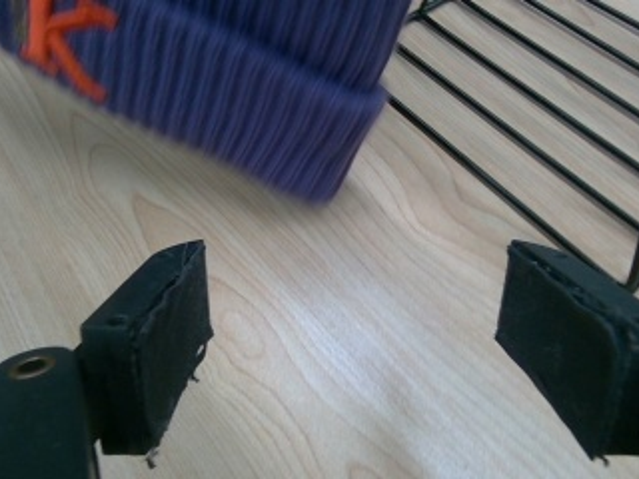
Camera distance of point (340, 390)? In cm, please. Depth: 16.8 cm.
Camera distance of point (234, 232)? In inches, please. It's 7.9 in away.
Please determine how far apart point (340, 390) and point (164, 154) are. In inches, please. Roughly 5.7 in in a straight line.
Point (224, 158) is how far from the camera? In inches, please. That's 7.3 in.
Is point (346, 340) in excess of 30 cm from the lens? No.
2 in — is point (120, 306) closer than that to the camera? No.
